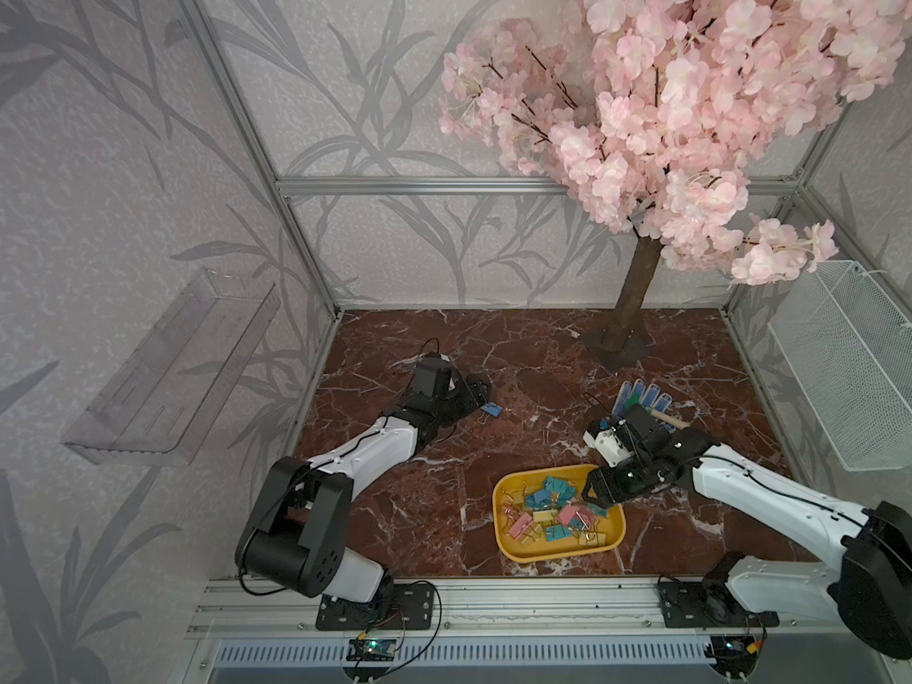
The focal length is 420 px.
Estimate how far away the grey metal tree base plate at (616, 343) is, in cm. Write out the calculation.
Real size ~ 11.5 cm
Opposite edges: (600, 357), (633, 329)
Size in the image = sqrt((633 - 600)**2 + (357 - 329)**2) = 43 px
Distance from the camera = focal length * real size / size in the image = 420 * 11.5 / 43 = 112.3 cm
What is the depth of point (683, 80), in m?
0.415
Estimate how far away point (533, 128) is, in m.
0.582
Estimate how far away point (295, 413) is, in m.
1.064
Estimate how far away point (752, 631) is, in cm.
72.6
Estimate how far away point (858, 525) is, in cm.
43.7
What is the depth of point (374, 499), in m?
0.876
